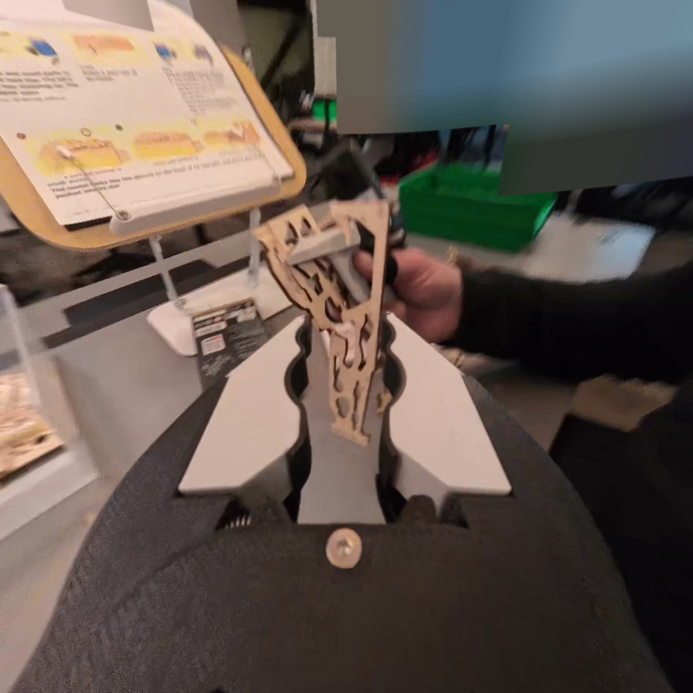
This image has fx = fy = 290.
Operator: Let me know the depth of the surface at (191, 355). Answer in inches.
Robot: 15.7 in
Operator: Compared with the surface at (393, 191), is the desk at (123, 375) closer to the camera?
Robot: yes
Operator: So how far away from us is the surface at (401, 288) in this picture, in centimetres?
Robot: 26.2 cm
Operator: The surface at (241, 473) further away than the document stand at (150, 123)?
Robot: no
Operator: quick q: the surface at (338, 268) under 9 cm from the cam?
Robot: no
